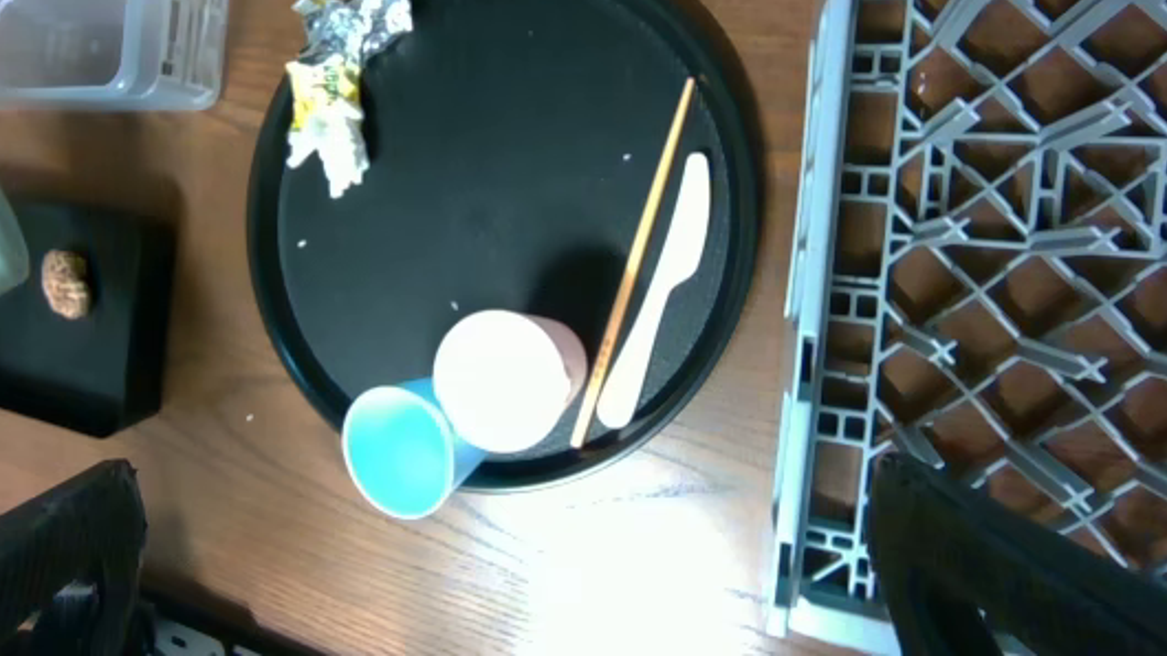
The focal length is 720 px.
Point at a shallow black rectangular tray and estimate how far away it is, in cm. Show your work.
Location: (53, 368)
Opposite edges: (31, 416), (54, 204)
Size in pixels = √((54 - 31)² + (416 - 204)²) = 213 px
True size ≈ 18.9 cm
Distance from the camera = focal length × true size / size in pixels = 720 × 18.9 / 213 = 63.9 cm
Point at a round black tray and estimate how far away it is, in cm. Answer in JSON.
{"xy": [522, 93], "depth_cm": 47.6}
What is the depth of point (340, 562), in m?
0.529
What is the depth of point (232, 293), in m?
0.566
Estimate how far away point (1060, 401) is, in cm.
36.5
